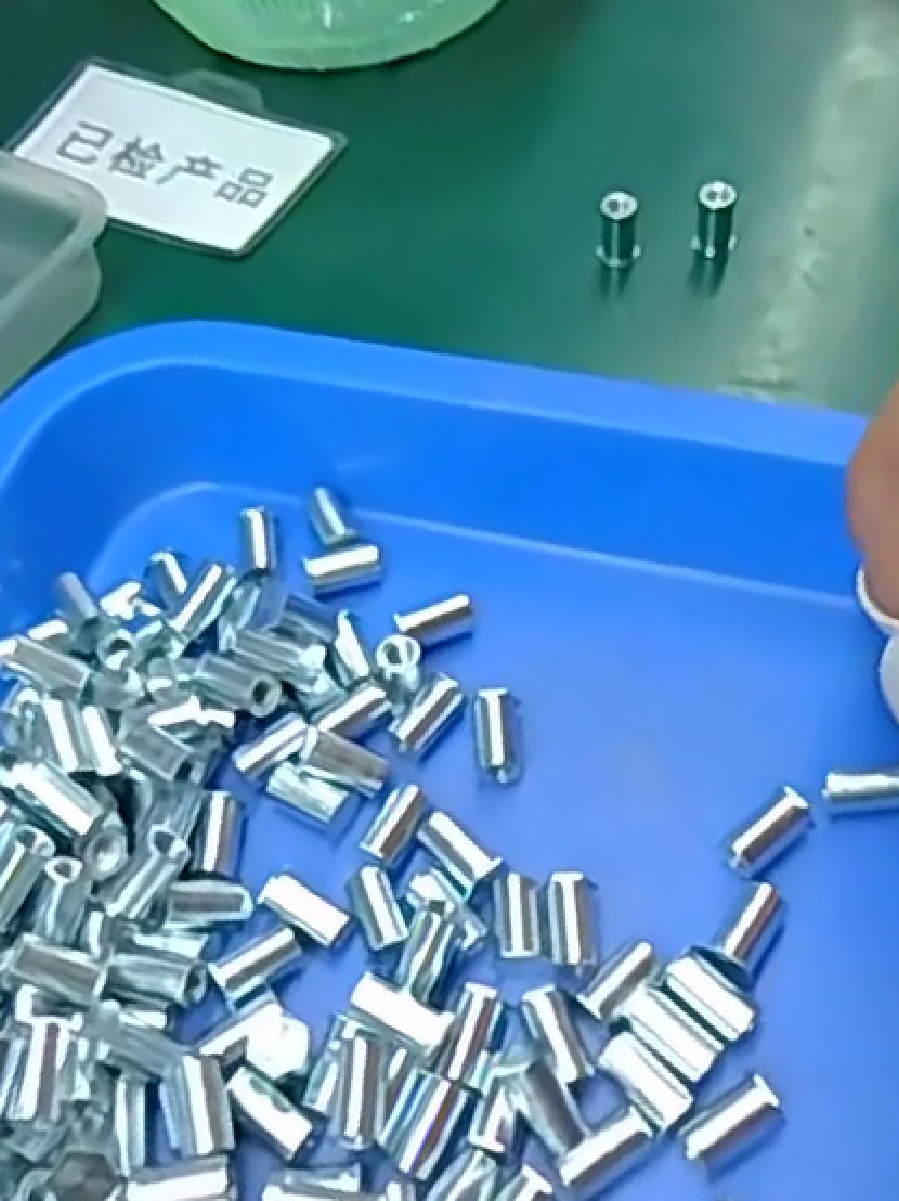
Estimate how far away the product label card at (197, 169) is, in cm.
41.0
